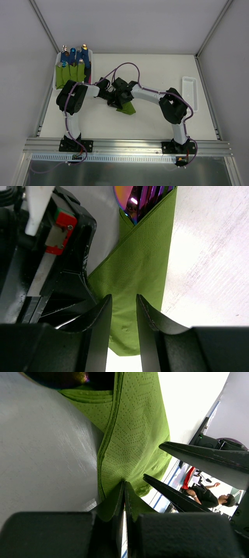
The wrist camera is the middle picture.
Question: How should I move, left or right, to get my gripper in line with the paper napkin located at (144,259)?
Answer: Right.

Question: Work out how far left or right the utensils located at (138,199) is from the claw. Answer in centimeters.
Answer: Right 1.3 centimeters.

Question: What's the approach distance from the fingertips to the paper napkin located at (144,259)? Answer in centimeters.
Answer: 2.9 centimeters.

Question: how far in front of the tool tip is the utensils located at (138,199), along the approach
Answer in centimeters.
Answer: 5.8 centimeters.

